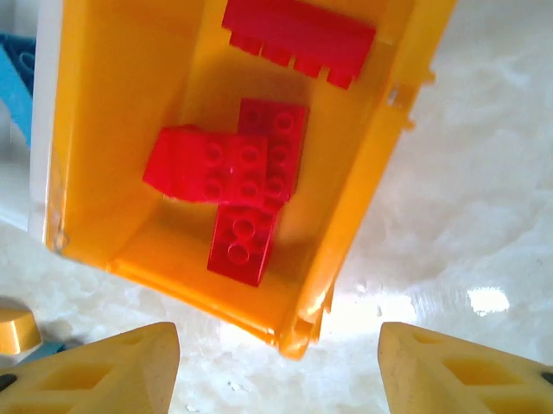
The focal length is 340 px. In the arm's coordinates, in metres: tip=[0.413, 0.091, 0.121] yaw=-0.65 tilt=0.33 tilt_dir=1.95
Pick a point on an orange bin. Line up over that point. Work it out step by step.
Orange bin: pixel (363, 155)
Where the gripper would land: (303, 282)
Gap right in the picture ≈ 0.018 m
Gap up in the picture ≈ 0.046 m
Picture right, in the arm's axes = (cos(yaw), sin(yaw)) = (cos(-0.65), sin(-0.65)) = (0.796, -0.605)
Picture up, in the arm's axes = (-sin(yaw), cos(yaw)) = (0.605, 0.796)
Move = gap right · picture right + gap up · picture up = 0.018 · (0.796, -0.605) + 0.046 · (0.605, 0.796) = (0.042, 0.026) m
New position = tip + move = (0.413, 0.091) + (0.042, 0.026) = (0.455, 0.117) m
Length of the move = √(0.042² + 0.026²) = 0.049 m
Lined up to begin with (within 0.02 m)? 0.049 ≥ 0.02, so no
